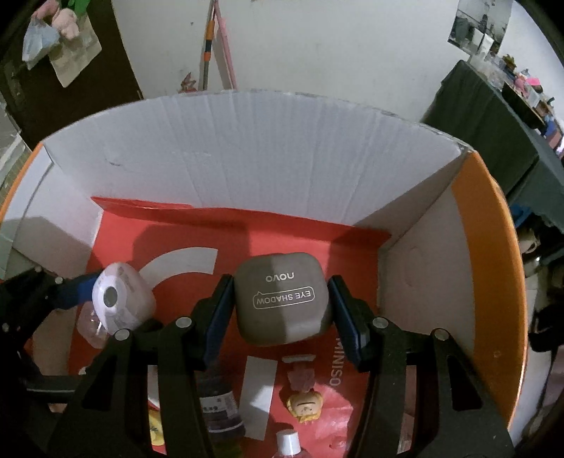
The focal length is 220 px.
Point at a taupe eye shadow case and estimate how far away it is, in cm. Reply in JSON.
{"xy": [282, 299], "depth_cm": 9.9}
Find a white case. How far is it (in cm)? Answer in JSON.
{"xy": [120, 299], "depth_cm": 9.9}
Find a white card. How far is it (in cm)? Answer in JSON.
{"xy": [259, 395], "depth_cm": 11.1}
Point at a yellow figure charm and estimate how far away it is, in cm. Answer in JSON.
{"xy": [305, 405], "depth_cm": 9.3}
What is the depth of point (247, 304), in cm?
9.9
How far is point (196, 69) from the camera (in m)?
0.939
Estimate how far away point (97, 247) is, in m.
0.155
